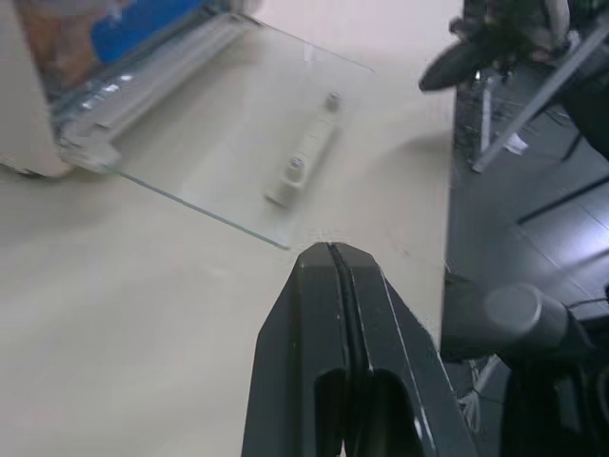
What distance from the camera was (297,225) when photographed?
251 millimetres

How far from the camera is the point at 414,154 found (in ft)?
1.055

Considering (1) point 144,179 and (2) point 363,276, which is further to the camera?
(1) point 144,179

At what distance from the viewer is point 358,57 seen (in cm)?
39.5

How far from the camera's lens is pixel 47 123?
192 millimetres

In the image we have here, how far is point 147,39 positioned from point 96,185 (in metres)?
0.128

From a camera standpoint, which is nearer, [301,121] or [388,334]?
[388,334]

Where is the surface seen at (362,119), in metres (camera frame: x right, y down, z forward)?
(0.051, -0.097, 0.332)

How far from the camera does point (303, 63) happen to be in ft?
1.201

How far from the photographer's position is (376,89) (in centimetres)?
36.5

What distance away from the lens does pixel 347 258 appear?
0.082m

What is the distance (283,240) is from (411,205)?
10.9 centimetres

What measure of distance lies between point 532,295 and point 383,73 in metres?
0.310

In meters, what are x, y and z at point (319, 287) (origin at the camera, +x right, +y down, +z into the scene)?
(0.003, 0.011, 0.071)

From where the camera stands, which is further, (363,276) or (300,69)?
(300,69)

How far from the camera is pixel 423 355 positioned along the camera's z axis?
62 millimetres

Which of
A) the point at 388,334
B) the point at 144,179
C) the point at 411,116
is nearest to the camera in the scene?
the point at 388,334

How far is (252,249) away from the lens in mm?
234

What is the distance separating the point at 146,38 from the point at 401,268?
0.251 m

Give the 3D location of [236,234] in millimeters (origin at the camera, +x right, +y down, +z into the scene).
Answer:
(-43, 4, 237)

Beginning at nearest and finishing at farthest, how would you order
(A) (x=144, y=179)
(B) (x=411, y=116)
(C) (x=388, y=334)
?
(C) (x=388, y=334)
(A) (x=144, y=179)
(B) (x=411, y=116)

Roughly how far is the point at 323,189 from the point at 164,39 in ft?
0.575

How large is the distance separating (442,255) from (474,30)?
0.636 ft
